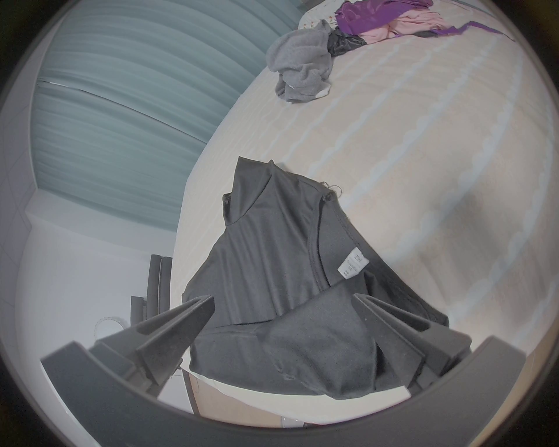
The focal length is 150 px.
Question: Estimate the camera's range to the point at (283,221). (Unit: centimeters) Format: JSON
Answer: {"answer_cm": 21.6}

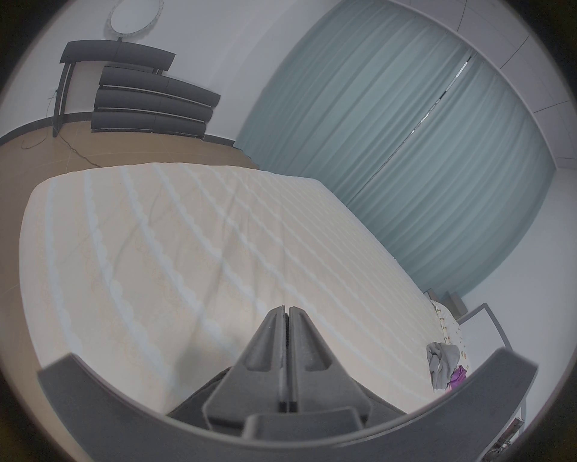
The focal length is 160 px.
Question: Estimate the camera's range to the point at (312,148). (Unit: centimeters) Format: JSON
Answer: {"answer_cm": 155.8}

